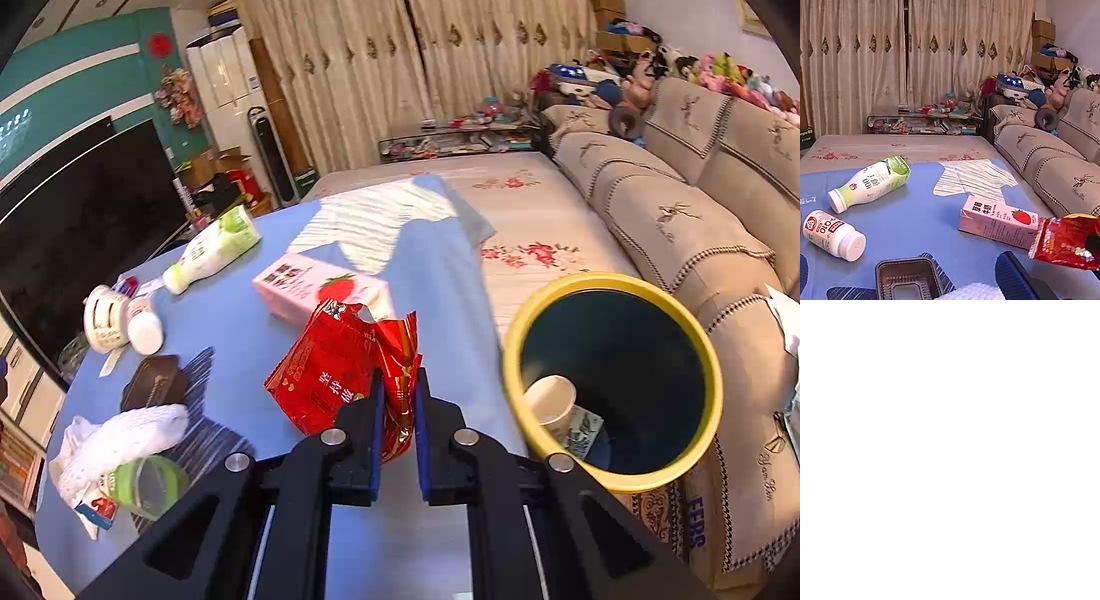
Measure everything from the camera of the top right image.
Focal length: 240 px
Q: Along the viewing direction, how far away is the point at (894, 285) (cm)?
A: About 24.2 cm.
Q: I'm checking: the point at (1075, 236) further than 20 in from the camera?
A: nope
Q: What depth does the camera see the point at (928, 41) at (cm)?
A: Approximately 265.8 cm.
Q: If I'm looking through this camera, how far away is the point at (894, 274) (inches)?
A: That's 10.0 in.
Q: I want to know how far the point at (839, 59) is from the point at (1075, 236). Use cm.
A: I'd say 280.8 cm.
